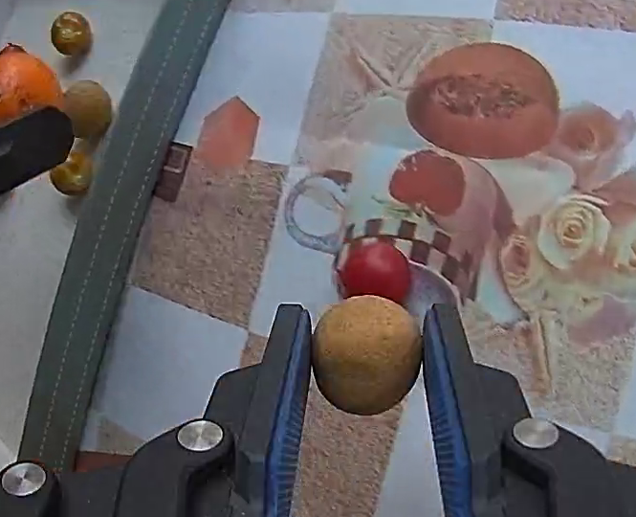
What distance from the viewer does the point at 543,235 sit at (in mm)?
171

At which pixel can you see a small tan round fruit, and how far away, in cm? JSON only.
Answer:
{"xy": [366, 353], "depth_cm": 11.7}

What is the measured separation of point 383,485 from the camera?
187 mm

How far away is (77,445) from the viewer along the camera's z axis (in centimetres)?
25.1

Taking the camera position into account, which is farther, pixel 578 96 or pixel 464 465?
pixel 578 96

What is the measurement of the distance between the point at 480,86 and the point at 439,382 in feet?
0.402

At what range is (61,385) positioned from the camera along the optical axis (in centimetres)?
23.2

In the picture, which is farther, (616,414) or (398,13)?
(398,13)

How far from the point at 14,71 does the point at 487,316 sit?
0.165m

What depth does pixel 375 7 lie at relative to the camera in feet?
0.688

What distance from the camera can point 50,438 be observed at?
0.233m

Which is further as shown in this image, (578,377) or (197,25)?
(197,25)

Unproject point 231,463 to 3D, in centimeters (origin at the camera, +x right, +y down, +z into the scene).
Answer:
(-1.3, 3.0, 8.2)

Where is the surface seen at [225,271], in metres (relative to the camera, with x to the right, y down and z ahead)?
(-0.036, 0.005, 0.227)

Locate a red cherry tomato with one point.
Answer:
(376, 272)

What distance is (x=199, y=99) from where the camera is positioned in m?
0.245

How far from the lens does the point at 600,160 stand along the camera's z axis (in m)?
0.165

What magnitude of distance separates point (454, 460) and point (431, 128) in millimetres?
136

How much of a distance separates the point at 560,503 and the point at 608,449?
108 millimetres
